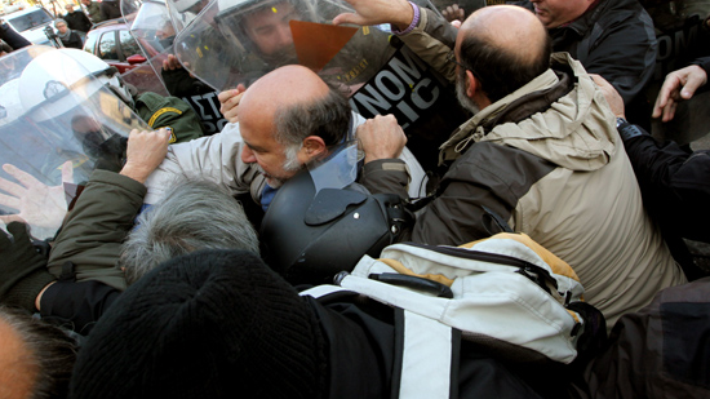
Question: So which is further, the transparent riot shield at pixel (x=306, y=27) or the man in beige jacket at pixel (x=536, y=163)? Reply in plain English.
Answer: The more distant is the transparent riot shield.

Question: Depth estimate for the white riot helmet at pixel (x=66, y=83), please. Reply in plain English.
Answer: The depth is 1.24 m.

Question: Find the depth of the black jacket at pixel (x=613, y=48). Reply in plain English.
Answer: I'd say 1.35 m.

